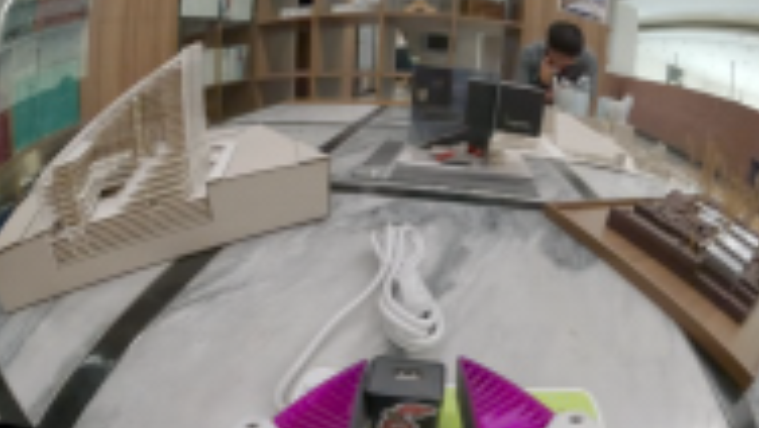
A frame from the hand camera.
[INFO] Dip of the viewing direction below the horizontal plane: 25°
